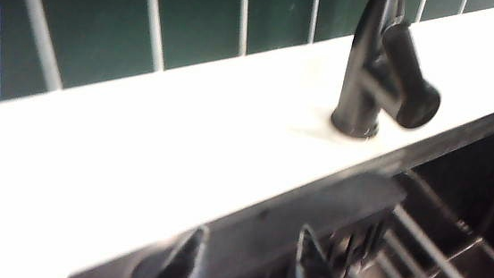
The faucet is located 24.8 cm from the end effector's fingertips.
